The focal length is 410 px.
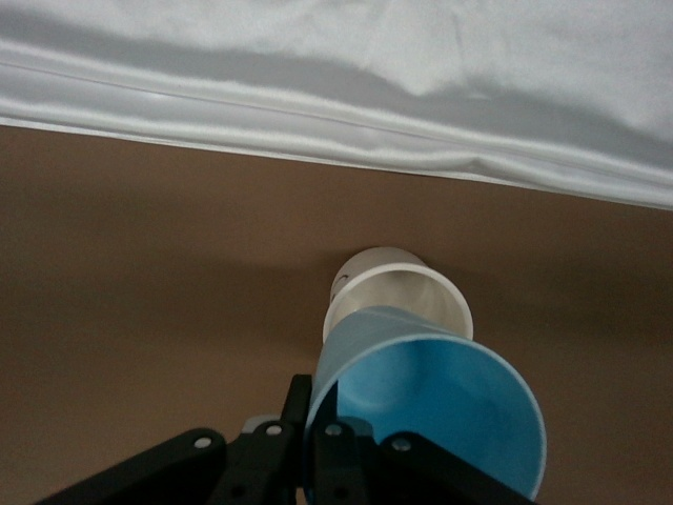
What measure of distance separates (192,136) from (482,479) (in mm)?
289

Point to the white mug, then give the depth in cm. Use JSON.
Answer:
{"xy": [390, 298], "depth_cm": 33.5}

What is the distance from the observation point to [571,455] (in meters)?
0.369

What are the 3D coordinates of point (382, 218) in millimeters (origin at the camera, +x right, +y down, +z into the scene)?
(33, -30, 322)

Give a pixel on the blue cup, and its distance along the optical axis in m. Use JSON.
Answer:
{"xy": [432, 406], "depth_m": 0.191}

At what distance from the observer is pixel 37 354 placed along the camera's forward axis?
0.344 metres

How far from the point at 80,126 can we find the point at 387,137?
9.02 inches

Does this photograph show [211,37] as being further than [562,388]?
No

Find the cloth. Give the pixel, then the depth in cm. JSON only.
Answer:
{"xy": [346, 74], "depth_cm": 29.3}

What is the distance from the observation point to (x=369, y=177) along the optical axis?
315 millimetres

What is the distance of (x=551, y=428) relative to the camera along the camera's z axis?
36.3 cm

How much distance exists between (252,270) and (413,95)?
182 millimetres

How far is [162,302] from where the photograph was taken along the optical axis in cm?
33.5

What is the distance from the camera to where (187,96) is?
0.966 ft

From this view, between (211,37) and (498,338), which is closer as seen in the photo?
(211,37)

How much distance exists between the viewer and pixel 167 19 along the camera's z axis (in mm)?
287

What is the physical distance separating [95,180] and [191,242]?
8.7 centimetres

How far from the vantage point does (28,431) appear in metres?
0.359

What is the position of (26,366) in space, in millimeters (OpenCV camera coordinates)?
(-268, 94, 346)

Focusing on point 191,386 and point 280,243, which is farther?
point 191,386
